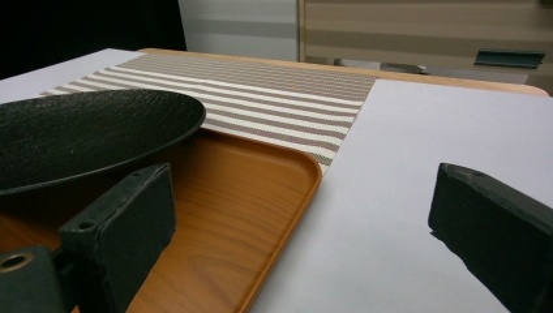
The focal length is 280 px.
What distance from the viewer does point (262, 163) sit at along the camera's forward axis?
24.5 centimetres

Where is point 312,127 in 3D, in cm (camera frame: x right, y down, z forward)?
(3.8, -3.0, 29.7)

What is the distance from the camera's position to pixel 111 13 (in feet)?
3.99

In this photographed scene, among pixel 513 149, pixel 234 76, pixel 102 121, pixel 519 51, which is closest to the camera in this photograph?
pixel 513 149

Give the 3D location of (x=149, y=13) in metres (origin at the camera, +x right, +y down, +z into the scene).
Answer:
(-0.611, -0.687, 1.358)

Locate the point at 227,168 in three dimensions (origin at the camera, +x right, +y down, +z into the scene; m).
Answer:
(-0.041, 0.011, 0.242)

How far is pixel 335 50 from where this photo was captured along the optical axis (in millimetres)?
1426

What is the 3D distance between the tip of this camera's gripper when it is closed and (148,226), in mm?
58

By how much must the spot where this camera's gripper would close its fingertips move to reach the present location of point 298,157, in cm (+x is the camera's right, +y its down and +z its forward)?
(0.9, -0.6, 12.5)

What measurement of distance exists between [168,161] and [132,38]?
1.33m

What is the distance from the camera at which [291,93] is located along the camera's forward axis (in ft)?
1.22

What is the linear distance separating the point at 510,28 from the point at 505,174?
48.55 inches

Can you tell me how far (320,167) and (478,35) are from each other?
1306 mm

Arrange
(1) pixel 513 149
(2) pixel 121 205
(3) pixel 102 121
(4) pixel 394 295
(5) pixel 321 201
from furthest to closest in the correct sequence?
(3) pixel 102 121
(1) pixel 513 149
(5) pixel 321 201
(4) pixel 394 295
(2) pixel 121 205

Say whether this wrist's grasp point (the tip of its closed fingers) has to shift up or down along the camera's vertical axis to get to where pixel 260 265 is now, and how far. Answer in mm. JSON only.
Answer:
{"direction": "down", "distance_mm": 57}

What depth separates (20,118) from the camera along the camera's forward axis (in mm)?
272

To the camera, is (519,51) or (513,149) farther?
(519,51)

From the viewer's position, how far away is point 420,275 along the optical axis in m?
0.16

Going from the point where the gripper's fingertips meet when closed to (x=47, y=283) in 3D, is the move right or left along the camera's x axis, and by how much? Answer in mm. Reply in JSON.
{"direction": "left", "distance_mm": 49}

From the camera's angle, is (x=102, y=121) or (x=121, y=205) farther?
(x=102, y=121)

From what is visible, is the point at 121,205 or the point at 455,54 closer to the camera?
the point at 121,205

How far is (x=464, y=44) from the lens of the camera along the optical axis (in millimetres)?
1177

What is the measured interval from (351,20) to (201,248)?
139.0cm

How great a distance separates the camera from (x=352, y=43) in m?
1.37

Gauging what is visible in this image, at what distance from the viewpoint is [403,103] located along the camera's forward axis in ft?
1.08

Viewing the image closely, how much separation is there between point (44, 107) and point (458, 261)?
38.0cm

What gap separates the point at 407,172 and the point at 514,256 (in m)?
0.17
